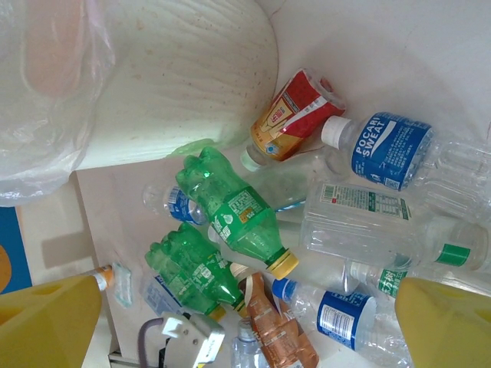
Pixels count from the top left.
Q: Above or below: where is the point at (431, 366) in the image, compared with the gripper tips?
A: below
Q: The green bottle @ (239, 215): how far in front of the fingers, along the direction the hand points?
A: 18.5 cm
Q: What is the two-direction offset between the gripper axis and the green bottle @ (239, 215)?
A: left 0.7 cm / down 9.0 cm
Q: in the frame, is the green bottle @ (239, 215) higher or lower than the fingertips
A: higher
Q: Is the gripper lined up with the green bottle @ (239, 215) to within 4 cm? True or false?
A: false
